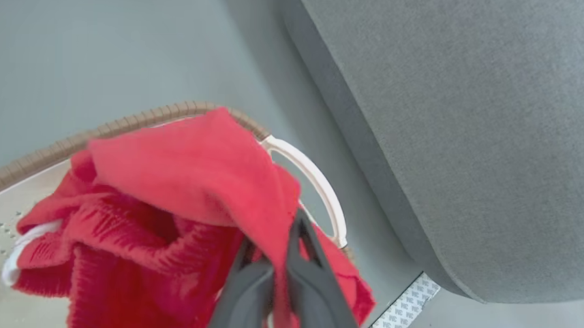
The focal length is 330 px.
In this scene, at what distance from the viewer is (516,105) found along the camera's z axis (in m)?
0.305

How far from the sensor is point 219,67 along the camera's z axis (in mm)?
487

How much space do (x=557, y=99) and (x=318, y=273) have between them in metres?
0.316

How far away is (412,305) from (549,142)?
1.069 feet

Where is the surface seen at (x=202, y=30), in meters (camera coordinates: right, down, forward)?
(-0.133, -0.197, 0.494)

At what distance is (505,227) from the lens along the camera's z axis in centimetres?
34.1

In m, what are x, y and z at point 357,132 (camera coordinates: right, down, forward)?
(0.084, -0.040, 0.439)

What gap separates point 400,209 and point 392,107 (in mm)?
136

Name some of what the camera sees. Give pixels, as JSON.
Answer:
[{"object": "red garment", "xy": [177, 170]}]

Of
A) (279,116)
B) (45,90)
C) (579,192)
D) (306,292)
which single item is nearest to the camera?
(306,292)

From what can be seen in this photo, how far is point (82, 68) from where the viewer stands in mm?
380

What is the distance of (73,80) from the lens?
37.0 cm

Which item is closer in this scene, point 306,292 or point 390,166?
point 306,292

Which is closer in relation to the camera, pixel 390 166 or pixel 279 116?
pixel 390 166

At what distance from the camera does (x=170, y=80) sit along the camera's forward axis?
0.435m

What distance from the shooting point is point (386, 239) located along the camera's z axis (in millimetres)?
533

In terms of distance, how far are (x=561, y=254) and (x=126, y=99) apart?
495 mm

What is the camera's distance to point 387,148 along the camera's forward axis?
40.8cm
